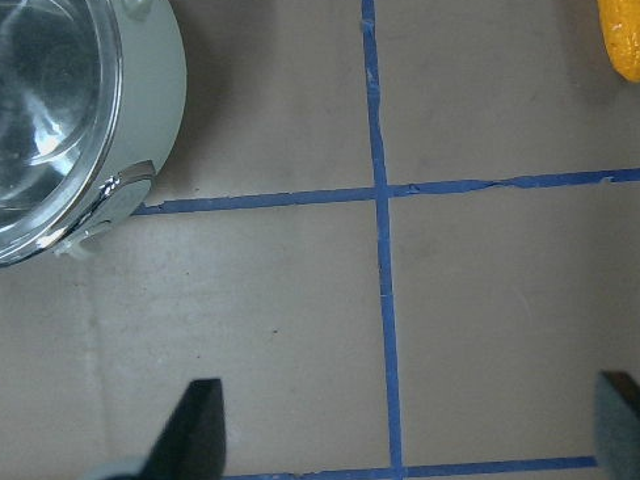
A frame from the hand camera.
Input: If the hand keeps moving straight where it points, how far until the fingertips are level with the pot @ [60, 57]? A rough figure will do.
Output: approx. 288 millimetres
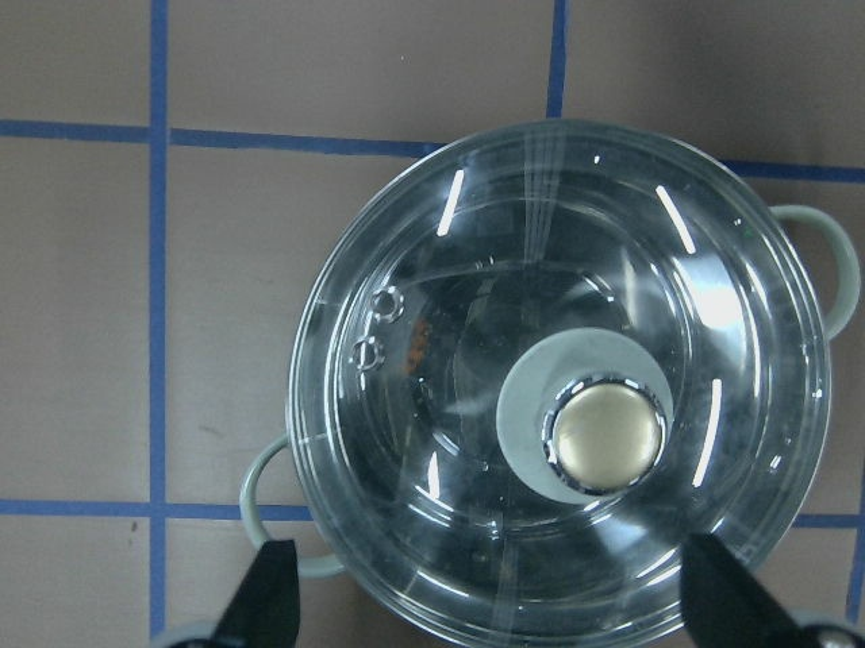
Input: If the hand keeps moving straight where it points, how far until the fingertips are level with the pot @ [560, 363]? A rough figure will do.
Output: approx. 85 millimetres
